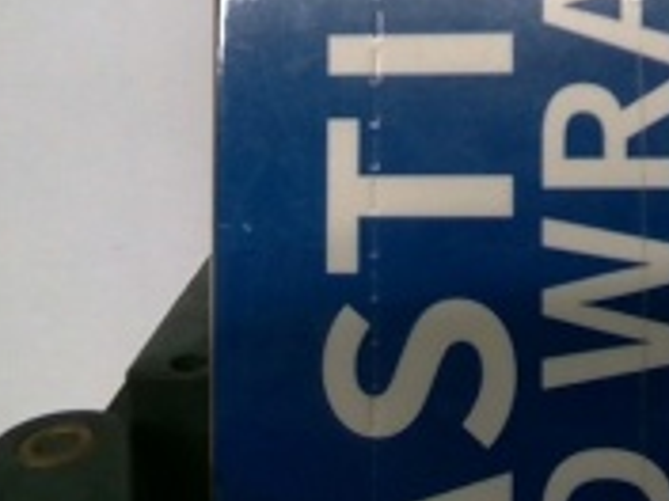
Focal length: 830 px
The z-distance from the camera to point (13, 1) is 20 centimetres.
The estimated distance from point (340, 483) to point (488, 5) is 4 centimetres.
The picture puts point (492, 385) at a depth of 6 centimetres.
In the real scene, point (492, 385) and point (13, 1) are separated by 18 centimetres, point to point.
Taking depth into account, point (290, 104) and point (393, 301) are 2 centimetres apart.
From where the picture was taken, point (488, 5) is about 6 centimetres away.
From the viewpoint of this photo, point (290, 104) is 7 centimetres away.
